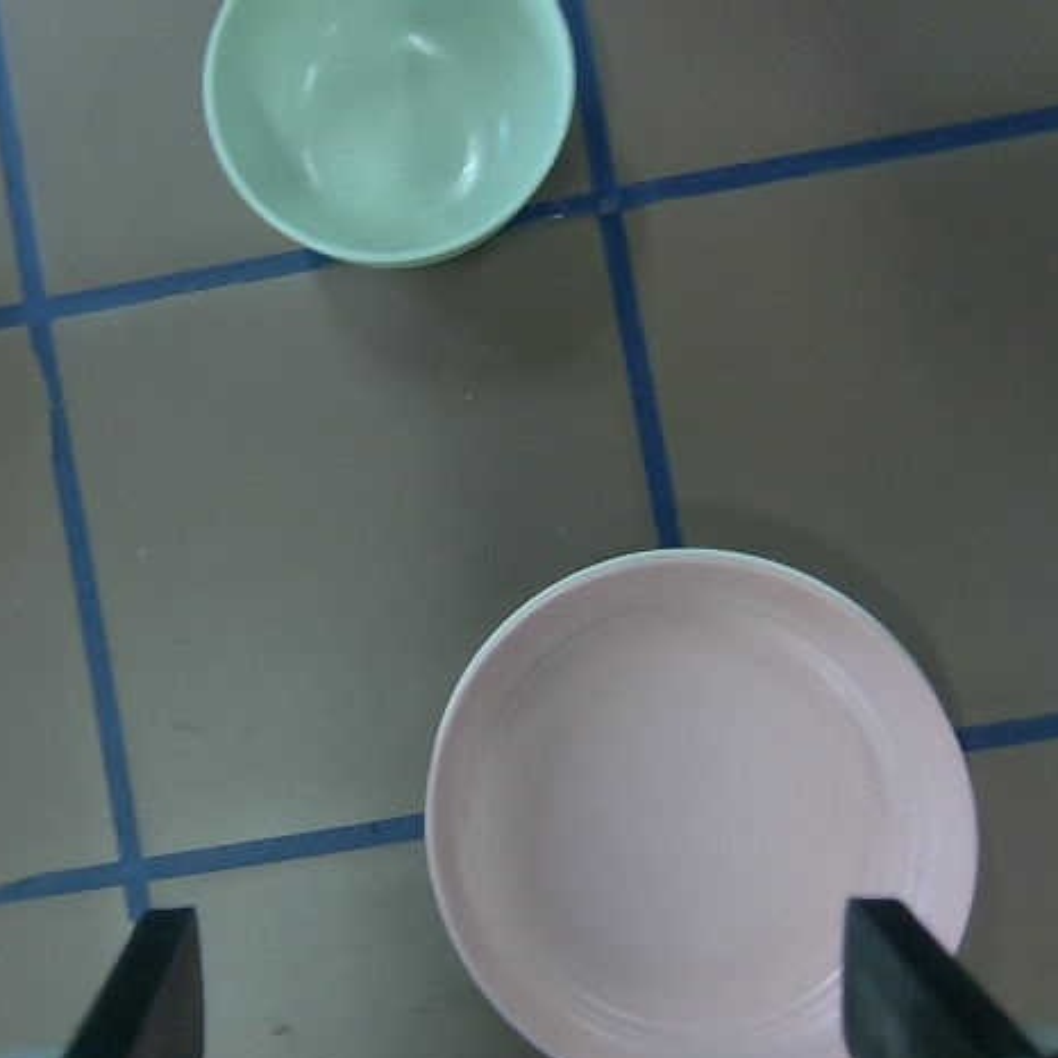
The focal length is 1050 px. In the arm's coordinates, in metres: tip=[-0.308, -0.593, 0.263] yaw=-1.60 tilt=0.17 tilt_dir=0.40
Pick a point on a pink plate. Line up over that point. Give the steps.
Pink plate: at (691, 754)
Going straight down, the gripper lands at: (511, 722)
Error right in the picture ≈ 0.072 m
Error up in the picture ≈ -0.015 m
Picture right, in the arm's axes = (cos(yaw), sin(yaw)) = (cos(-1.60), sin(-1.60)) = (-0.029, -1.000)
Picture up, in the arm's axes = (-sin(yaw), cos(yaw)) = (1.000, -0.029)
Move = error right · picture right + error up · picture up = 0.072 · (-0.029, -1.000) + (-0.015) · (1.000, -0.029) = (-0.017, -0.072) m
New position = tip + move = (-0.308, -0.593) + (-0.017, -0.072) = (-0.325, -0.665) m
Distance to move = √((-0.017)² + (-0.072)²) = 0.074 m
Already lined up (within 0.02 m)? 0.074 ≥ 0.02, so no
